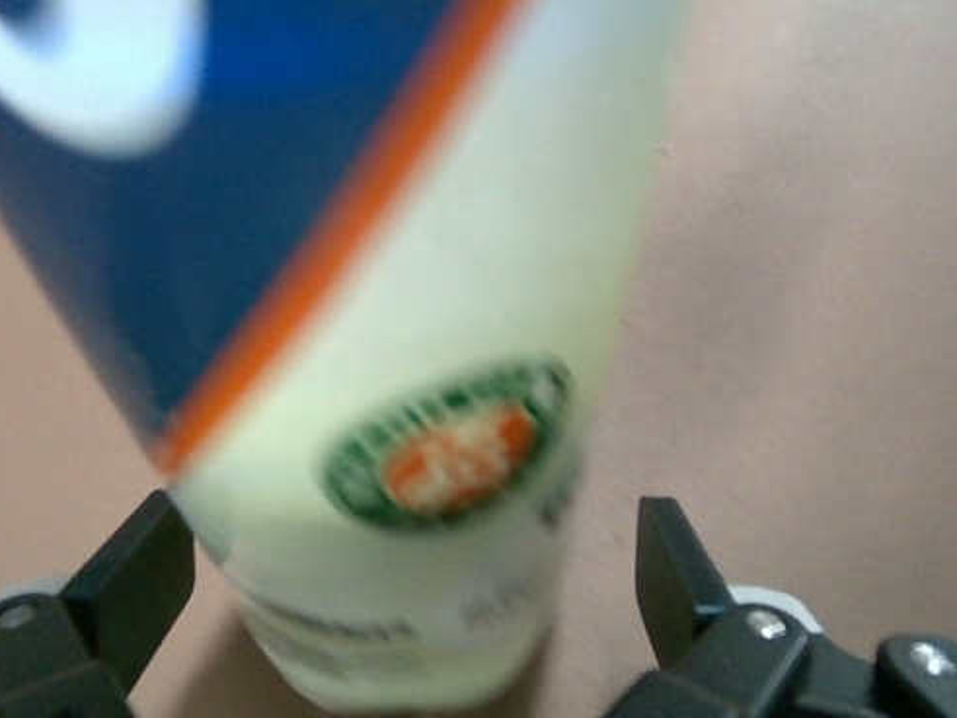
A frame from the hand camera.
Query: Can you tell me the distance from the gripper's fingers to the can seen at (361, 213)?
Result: 122mm
